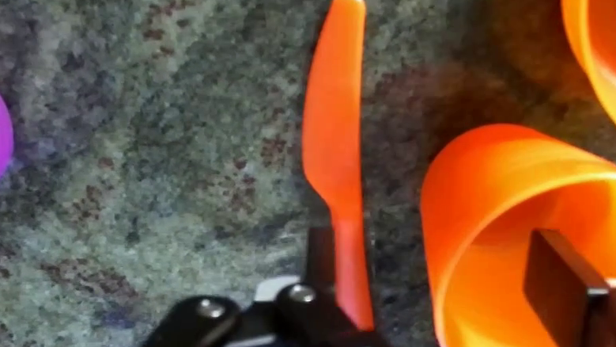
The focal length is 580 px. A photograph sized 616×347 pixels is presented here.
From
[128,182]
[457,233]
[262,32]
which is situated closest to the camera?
[457,233]

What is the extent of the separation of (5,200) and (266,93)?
0.115m

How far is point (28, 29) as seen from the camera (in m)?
0.214

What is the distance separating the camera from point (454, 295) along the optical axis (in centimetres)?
19.7

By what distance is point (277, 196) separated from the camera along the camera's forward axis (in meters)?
0.237

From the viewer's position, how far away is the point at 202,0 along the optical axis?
21.0 cm

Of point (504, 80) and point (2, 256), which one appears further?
point (2, 256)

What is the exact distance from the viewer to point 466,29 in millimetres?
213

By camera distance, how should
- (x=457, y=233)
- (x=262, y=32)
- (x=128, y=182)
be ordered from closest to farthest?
1. (x=457, y=233)
2. (x=262, y=32)
3. (x=128, y=182)

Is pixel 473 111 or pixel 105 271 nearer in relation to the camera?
pixel 473 111

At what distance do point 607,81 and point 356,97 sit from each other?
9.3 centimetres

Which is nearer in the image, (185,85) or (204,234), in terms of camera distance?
(185,85)

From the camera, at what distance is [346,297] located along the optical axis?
25.1 centimetres

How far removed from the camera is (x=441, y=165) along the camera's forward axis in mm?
214

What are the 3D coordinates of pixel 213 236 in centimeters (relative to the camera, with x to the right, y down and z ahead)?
(-4.0, 2.6, 24.3)

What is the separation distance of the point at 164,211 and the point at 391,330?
11.4cm

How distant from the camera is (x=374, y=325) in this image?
0.259 meters

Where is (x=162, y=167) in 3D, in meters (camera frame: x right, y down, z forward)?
(-0.058, -0.002, 0.232)

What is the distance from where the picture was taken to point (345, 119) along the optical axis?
0.727 ft

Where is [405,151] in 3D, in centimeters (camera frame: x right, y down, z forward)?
(3.9, -0.9, 23.0)

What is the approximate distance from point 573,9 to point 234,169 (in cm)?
13.2

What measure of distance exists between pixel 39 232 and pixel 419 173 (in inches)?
6.22

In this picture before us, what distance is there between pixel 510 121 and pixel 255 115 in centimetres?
9.9
